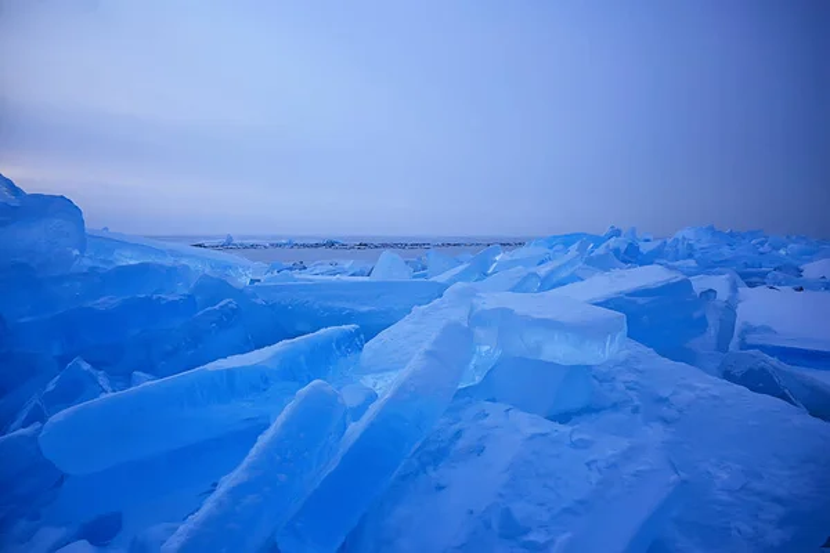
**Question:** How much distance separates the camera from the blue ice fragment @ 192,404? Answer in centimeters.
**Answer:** Somewhere near 170.4 centimeters.

